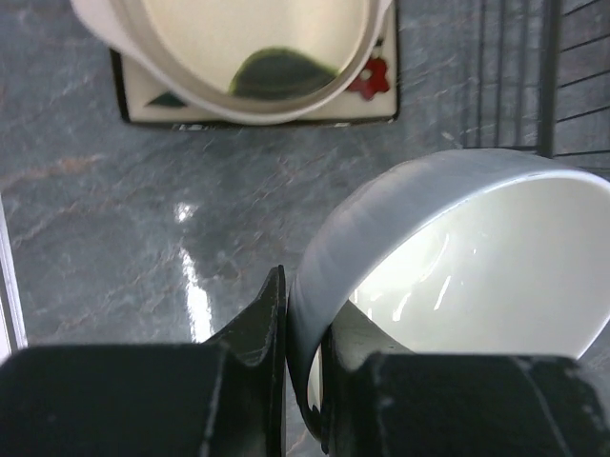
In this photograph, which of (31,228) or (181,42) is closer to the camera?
(181,42)

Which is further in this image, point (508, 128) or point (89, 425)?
point (508, 128)

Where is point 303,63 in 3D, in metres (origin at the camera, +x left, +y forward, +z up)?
(0.005, 0.260, 0.116)

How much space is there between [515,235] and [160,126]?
23.2 centimetres

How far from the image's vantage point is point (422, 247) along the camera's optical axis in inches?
6.45

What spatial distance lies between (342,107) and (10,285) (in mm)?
278

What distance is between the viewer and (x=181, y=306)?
0.967 feet

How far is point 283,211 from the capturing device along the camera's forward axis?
12.08 inches

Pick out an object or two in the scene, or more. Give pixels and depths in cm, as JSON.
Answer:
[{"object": "white bowl", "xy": [457, 257], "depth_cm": 16.4}]

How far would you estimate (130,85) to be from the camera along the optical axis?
253mm

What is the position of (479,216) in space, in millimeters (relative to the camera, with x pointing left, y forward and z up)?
(-70, 153, 5)

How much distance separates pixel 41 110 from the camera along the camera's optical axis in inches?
10.12

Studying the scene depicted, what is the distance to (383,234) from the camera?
90 mm

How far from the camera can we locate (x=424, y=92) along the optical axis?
0.326 metres

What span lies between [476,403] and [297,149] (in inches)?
11.25

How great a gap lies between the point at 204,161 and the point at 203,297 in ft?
0.353

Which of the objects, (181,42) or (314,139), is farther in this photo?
(314,139)

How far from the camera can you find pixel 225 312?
0.997 feet
